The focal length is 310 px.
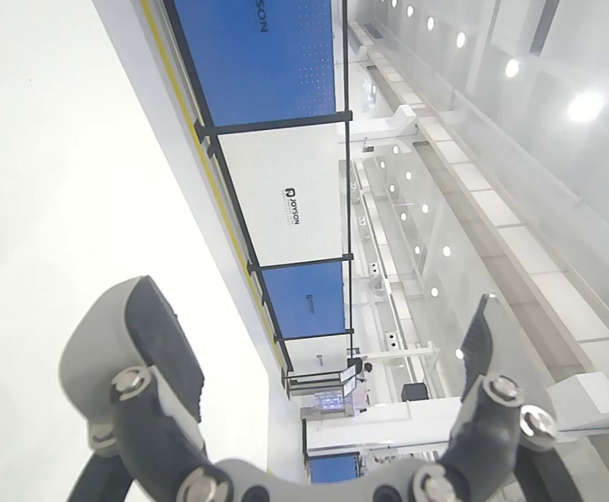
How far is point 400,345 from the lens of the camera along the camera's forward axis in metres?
4.901

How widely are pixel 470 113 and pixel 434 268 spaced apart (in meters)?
2.468

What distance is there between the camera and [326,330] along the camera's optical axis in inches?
120.28

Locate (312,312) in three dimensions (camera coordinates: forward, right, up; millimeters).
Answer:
(2864, 93, -592)

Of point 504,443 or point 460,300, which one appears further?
point 460,300

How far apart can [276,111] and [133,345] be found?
6.058ft

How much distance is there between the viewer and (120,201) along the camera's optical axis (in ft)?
1.043

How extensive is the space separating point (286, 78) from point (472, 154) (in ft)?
13.470

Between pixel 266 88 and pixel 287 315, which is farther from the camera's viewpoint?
pixel 287 315

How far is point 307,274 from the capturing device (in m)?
2.551

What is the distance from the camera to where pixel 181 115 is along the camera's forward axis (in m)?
1.703

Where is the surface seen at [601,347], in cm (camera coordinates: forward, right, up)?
(276.7, 283.0, -92.7)

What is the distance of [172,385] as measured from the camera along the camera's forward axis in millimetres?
89

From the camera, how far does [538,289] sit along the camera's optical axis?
127.33 inches

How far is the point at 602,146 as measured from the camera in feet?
9.807

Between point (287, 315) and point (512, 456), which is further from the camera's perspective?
point (287, 315)

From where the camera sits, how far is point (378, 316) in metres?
5.154

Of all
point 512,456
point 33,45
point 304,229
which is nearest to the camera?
point 512,456

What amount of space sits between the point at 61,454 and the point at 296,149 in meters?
1.837

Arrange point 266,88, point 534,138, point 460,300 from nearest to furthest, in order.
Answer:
point 266,88, point 534,138, point 460,300

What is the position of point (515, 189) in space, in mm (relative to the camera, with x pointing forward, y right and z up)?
(4011, 2807, 801)

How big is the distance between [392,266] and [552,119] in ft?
10.110

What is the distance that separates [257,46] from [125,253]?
61.77 inches
